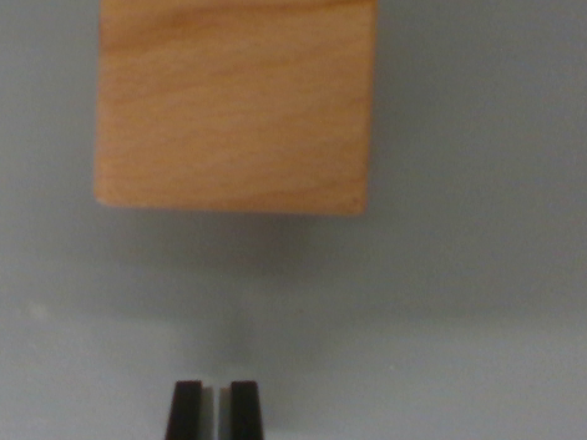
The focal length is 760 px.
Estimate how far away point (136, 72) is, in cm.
12.0
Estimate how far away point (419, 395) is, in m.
0.17
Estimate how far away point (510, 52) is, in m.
0.17
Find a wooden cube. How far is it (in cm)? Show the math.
Pixel: (234, 75)
Edge pixels: (97, 69), (371, 78)
Size in pixels = √((371 − 97)² + (78 − 69)²) = 274 px
Physical size ≈ 4.4 cm
Depth = focal length × physical size / size in pixels = 760 × 4.4 / 274 = 12.2 cm
